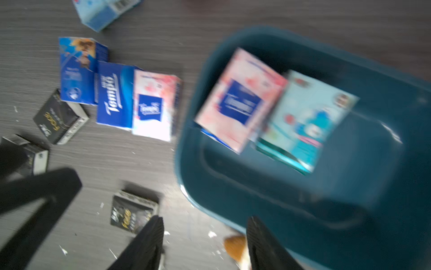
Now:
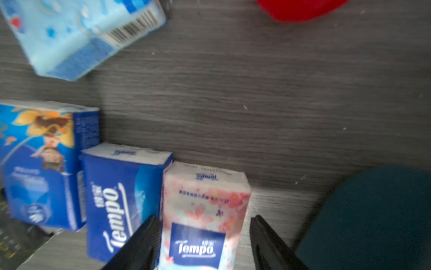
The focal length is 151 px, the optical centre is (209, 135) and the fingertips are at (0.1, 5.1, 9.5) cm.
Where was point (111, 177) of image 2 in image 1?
[110, 71]
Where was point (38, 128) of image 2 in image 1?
[80, 46]
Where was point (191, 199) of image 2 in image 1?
[147, 80]
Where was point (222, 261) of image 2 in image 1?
[162, 115]
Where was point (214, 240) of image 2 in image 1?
[158, 102]
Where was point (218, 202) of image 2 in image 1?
[159, 80]
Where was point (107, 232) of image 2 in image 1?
[106, 101]
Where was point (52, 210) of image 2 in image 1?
[82, 91]
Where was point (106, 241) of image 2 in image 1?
[105, 107]
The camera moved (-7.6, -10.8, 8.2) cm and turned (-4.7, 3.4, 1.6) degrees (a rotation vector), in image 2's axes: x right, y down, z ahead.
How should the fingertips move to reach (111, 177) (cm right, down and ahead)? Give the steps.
In image 1: (110, 71)
Lens distortion: small, but non-square pixels can throw off triangulation
Estimated depth: about 9.2 cm
Right of the camera: about -5.9 cm
Down from the camera: about 2.4 cm
From the fingertips = (right, down, depth) - fingertips = (-5.9, 2.4, 9.2) - (0.1, 5.1, 9.5) = (-6.0, -2.7, -0.3) cm
Is that point where the fingertips would close? no
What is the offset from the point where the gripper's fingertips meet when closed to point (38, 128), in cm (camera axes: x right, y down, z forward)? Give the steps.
In image 1: (80, 46)
Lens distortion: small, but non-square pixels can throw off triangulation
Estimated depth: about 8.6 cm
Right of the camera = (x - centre x) * depth / focal length = (38 - 209) * 8.6 / 151 = -9.7 cm
Down from the camera = (y - centre y) * depth / focal length = (128 - 135) * 8.6 / 151 = -0.4 cm
From the fingertips = (right, down, depth) - fingertips = (-9.7, -0.4, 8.6) - (0.1, 5.1, 9.5) = (-9.8, -5.5, -0.9) cm
Is that point where the fingertips would close? no
